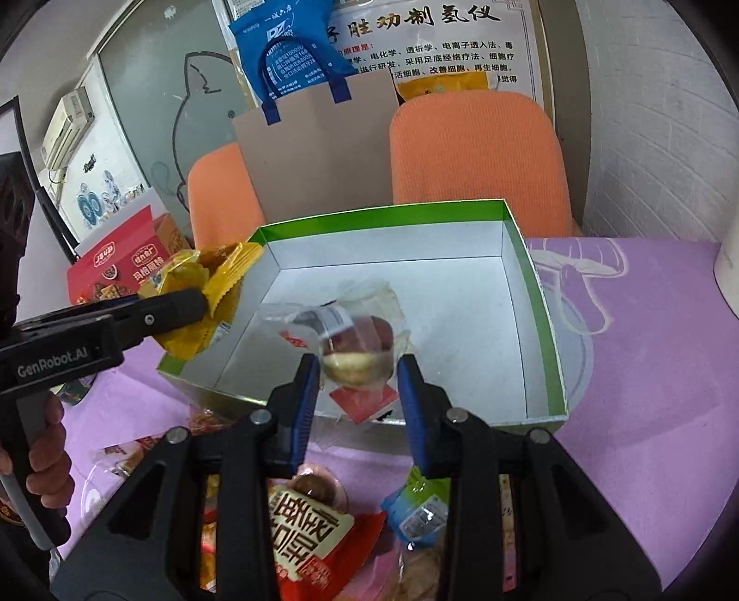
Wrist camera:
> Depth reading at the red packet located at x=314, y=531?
about 0.107 m
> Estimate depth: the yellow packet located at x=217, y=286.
about 0.142 m
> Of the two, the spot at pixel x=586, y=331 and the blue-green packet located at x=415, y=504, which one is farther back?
the spot at pixel x=586, y=331
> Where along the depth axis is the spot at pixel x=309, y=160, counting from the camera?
about 0.633 m
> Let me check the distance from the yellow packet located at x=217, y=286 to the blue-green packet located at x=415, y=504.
about 0.152 m
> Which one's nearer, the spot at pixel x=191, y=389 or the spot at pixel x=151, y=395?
the spot at pixel x=191, y=389
